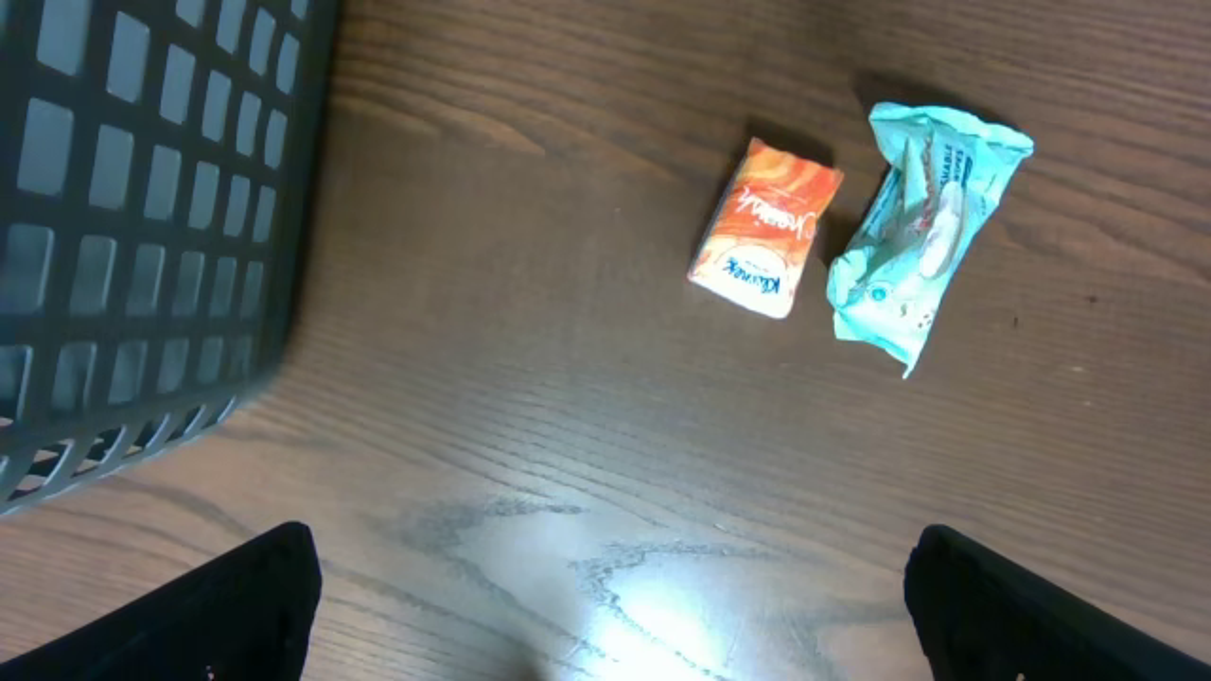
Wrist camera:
<question>Quick question, how long is the orange packet near column 750, row 261? (Unit: centimetres)</question>
<answer>7.3 centimeters</answer>
<question>How wide should I open the fingers to get around the orange packet near column 750, row 261? (Unit: centimetres)</question>
<answer>4.7 centimeters</answer>
